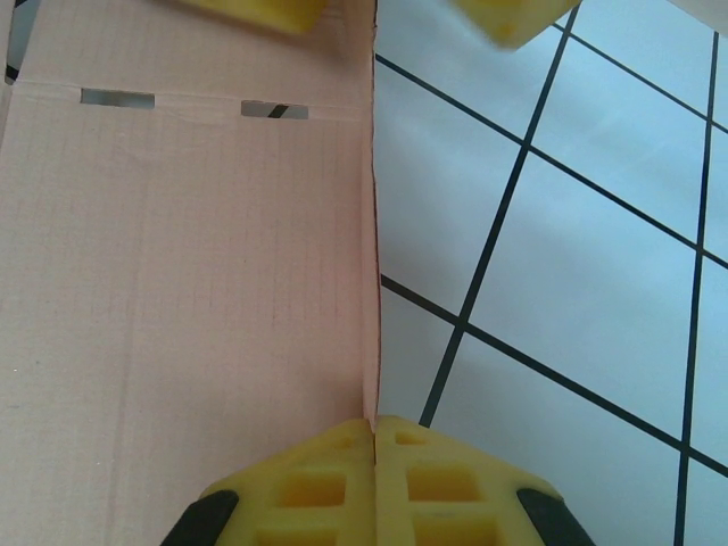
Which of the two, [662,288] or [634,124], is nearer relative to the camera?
[662,288]

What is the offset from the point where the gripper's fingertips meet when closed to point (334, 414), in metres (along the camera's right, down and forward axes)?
(-0.010, 0.004, 0.033)

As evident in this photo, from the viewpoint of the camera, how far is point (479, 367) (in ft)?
0.521

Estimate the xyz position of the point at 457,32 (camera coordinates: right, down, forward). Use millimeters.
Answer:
(48, -126, 228)

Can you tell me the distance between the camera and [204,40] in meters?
0.156

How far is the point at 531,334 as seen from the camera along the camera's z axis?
170mm

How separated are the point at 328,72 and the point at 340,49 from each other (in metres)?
0.013

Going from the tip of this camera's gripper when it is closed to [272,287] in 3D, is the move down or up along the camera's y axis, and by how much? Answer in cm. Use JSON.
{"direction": "up", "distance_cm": 3.2}

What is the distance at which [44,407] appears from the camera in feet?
0.366

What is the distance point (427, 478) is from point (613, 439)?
12.6 centimetres

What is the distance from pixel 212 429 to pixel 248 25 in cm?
13.8

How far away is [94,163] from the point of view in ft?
0.436

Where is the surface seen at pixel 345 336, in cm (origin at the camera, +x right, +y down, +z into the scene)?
(-0.6, 1.7, 13.5)

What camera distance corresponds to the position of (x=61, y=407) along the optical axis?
0.113 metres

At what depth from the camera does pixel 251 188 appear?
142 millimetres

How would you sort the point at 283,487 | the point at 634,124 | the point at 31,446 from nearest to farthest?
the point at 283,487 < the point at 31,446 < the point at 634,124

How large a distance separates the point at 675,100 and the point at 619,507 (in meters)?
0.232

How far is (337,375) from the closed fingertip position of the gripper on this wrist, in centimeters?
3.9

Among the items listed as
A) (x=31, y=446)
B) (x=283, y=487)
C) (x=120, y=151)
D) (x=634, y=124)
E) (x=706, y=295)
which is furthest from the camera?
(x=634, y=124)

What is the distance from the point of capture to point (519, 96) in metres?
0.222

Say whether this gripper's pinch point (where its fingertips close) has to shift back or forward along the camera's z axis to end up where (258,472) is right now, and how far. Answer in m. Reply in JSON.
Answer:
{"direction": "back", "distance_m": 0.024}

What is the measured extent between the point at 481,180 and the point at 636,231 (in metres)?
0.081

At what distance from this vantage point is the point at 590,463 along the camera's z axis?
0.513 feet

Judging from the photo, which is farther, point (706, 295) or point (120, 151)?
point (706, 295)

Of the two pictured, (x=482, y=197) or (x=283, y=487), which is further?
(x=482, y=197)

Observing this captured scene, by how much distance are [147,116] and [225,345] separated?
0.077m

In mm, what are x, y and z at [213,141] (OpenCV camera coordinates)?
(-48, -44, 144)
